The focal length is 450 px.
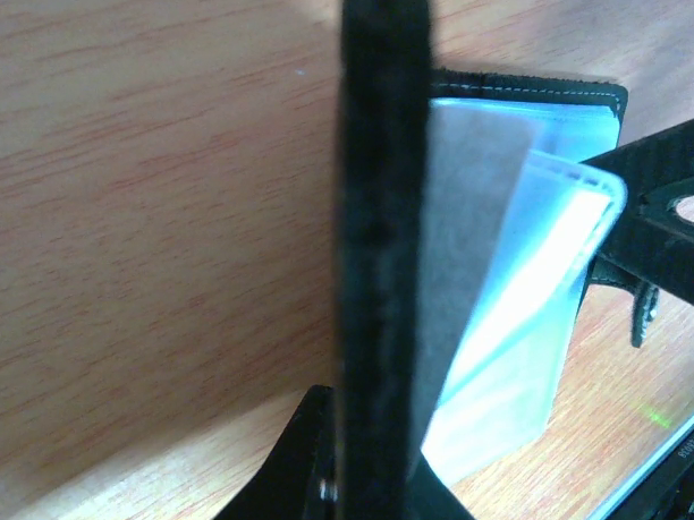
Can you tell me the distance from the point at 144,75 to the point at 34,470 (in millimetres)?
70

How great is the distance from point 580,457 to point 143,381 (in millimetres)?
198

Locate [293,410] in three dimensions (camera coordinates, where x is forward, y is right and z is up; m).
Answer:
(0.103, -0.013, -0.035)

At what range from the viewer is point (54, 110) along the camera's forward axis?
2.43 inches

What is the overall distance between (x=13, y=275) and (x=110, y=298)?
0.046 feet

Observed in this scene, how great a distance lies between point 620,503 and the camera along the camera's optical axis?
0.25 meters

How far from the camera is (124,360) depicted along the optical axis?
0.259 feet

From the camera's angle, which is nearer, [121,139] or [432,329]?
[121,139]

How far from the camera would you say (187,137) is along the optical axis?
0.236ft

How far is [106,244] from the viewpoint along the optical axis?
0.07 m

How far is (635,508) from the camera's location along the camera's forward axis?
0.803 ft

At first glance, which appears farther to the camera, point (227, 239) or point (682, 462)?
point (682, 462)

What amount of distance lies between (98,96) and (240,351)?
5.3cm

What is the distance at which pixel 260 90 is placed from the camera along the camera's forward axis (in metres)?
0.07

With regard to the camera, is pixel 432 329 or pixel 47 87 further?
pixel 432 329

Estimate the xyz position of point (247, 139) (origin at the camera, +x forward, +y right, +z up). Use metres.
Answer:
(0.077, -0.017, 0.021)

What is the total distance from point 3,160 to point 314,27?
0.172 feet

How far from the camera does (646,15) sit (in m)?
0.12

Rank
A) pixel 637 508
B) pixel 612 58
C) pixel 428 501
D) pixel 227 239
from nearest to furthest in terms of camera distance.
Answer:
pixel 428 501, pixel 227 239, pixel 612 58, pixel 637 508

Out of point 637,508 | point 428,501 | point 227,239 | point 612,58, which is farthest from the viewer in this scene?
point 637,508

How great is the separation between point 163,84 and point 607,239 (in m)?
0.09

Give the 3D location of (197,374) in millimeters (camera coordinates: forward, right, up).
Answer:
(88, -29, -23)

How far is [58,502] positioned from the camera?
3.22 inches
